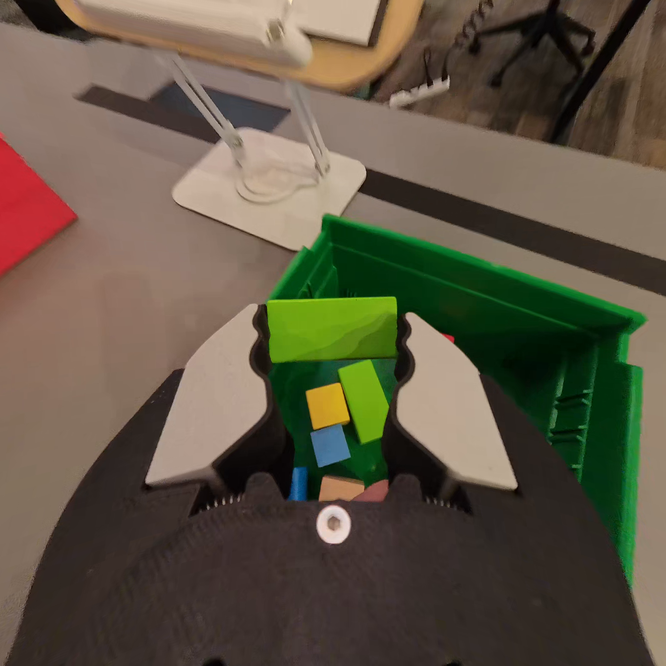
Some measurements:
[INFO] distance camera to the light green flat block at 331,330: 0.130m
[INFO] point 205,322 depth (from camera): 0.295m
[INFO] est. distance the light green flat block at 331,330 to point 118,600: 0.103m
